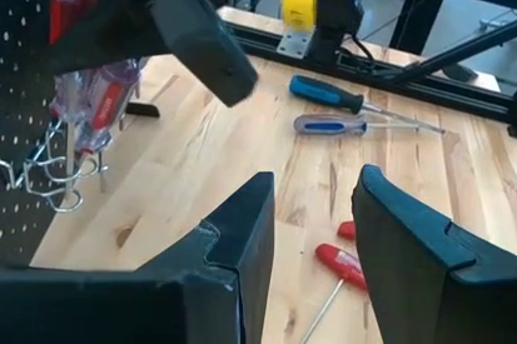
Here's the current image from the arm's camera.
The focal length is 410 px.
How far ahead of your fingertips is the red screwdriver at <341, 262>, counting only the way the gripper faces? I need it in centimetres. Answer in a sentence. Along the gripper's pointing direction, the red screwdriver at <341, 262> lies ahead of the fingertips by 24.8cm.
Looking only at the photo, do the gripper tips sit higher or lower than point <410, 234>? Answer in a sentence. In the photo, the gripper tips appear higher than point <410, 234>.
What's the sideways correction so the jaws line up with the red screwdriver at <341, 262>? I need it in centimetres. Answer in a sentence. To be in line with the red screwdriver at <341, 262>, the fingertips should slide 5.6cm right.
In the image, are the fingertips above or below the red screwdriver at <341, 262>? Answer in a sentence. The fingertips appear above the red screwdriver at <341, 262> in the image.
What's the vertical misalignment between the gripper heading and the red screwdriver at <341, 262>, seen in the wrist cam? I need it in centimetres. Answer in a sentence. From the hand camera's perspective, the red screwdriver at <341, 262> is offset from the gripper centerline by 22.3cm down.
